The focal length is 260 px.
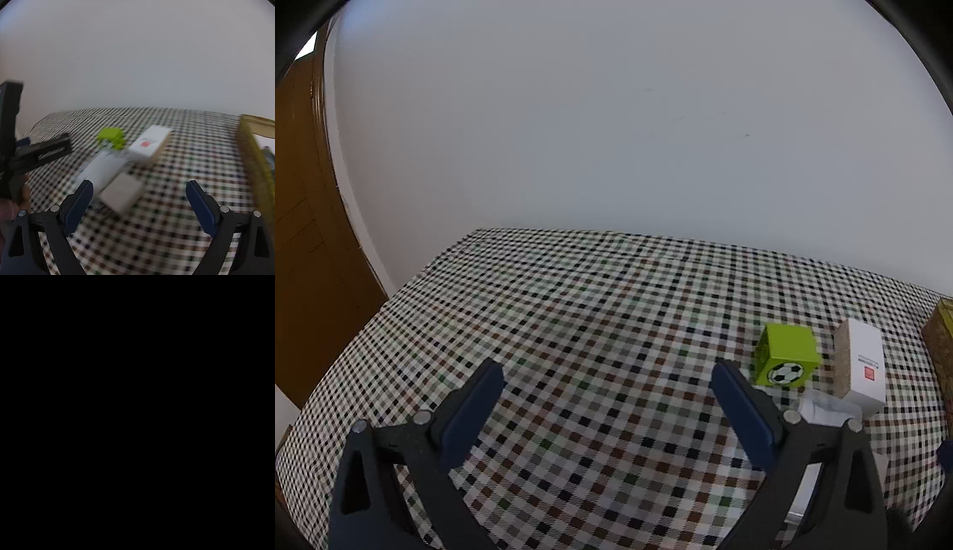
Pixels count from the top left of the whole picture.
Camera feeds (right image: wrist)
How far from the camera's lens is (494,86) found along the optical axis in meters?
0.289

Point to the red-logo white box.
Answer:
(862,366)

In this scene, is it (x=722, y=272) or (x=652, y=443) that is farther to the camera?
(x=722, y=272)

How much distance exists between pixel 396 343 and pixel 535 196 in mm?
293

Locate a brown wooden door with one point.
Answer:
(300,212)

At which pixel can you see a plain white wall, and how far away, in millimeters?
(615,127), 287 millimeters

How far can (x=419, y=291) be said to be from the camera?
0.302 meters

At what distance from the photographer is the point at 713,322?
21.8cm

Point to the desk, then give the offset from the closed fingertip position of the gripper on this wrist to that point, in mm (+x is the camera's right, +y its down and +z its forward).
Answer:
(571, 305), offset (-35, -12, 125)

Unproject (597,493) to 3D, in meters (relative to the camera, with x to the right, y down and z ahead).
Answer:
(-0.006, 0.124, 0.117)

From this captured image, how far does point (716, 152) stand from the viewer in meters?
0.263

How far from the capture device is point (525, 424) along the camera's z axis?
0.519 feet

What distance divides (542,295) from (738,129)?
0.944 ft

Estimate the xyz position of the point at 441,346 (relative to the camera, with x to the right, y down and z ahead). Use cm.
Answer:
(-16.8, 6.5, 22.1)

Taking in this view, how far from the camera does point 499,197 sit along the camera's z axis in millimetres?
413

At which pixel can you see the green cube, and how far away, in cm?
(788,355), 14.0 cm

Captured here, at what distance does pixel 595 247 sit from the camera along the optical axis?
0.340 meters

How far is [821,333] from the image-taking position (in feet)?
0.601

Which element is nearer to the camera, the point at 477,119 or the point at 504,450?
the point at 504,450

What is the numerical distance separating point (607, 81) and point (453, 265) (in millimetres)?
335

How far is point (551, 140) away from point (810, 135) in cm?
33.7

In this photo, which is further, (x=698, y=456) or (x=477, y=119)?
(x=477, y=119)
